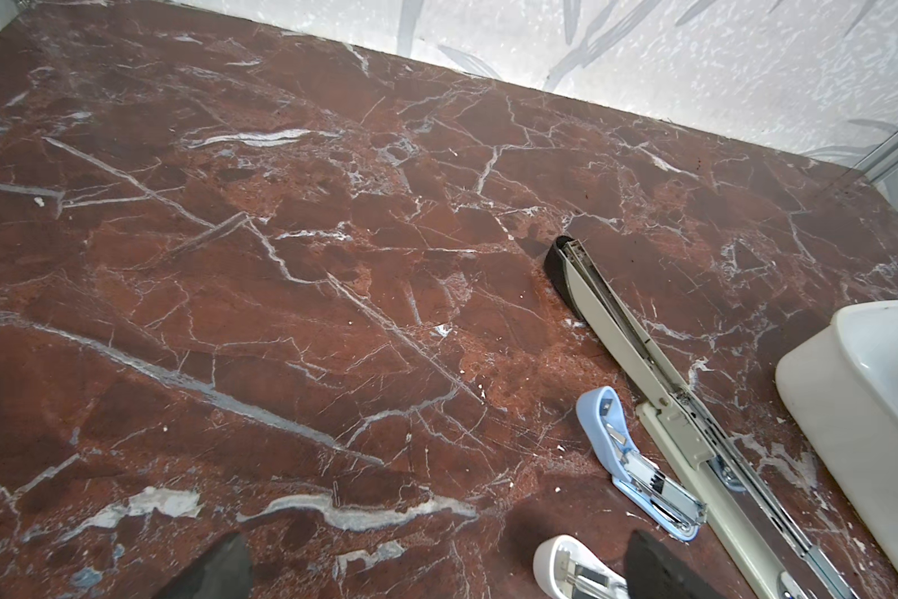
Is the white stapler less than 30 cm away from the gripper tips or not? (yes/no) Yes.
